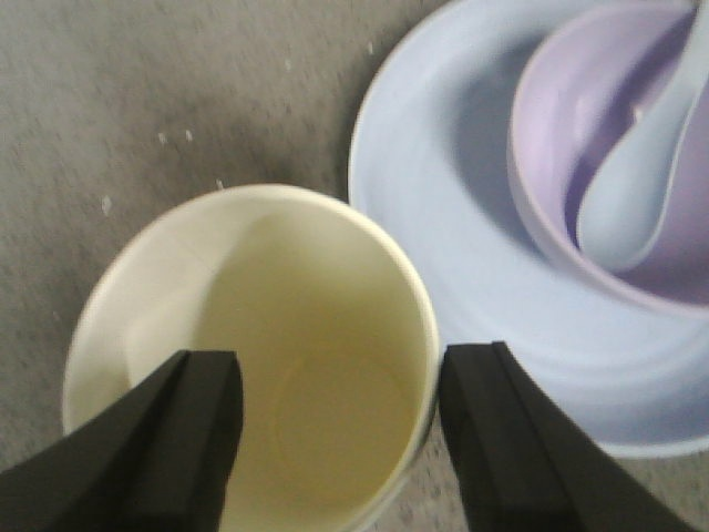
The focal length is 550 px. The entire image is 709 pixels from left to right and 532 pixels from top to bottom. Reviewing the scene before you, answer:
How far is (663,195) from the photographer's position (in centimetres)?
26.2

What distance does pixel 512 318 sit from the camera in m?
0.250

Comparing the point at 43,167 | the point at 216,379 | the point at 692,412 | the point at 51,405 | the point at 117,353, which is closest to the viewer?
the point at 216,379

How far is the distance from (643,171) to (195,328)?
21.8 centimetres

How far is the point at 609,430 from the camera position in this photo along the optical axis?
9.02 inches

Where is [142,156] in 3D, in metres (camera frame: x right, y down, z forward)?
(-0.107, -0.046, 0.292)

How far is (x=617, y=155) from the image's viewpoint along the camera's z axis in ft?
0.849

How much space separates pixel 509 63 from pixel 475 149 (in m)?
0.052

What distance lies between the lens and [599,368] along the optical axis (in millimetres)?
243

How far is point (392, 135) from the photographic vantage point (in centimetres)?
27.1

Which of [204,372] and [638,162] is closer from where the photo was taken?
[204,372]

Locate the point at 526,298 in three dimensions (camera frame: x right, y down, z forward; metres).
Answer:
(0.084, 0.025, 0.253)

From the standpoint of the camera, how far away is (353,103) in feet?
0.965

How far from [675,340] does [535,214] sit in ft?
0.337

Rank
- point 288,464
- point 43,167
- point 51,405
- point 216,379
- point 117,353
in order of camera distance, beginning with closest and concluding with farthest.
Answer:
point 216,379 → point 117,353 → point 288,464 → point 51,405 → point 43,167

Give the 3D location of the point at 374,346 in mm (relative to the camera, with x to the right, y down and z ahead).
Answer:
(10, 33, 175)

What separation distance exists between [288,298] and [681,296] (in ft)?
0.518

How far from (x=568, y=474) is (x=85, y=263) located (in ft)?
0.844

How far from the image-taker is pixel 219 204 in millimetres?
130

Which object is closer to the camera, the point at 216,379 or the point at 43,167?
the point at 216,379

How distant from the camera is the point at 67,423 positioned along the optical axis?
11.4 cm

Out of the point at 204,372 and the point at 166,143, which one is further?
the point at 166,143

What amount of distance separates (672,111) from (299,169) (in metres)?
0.174
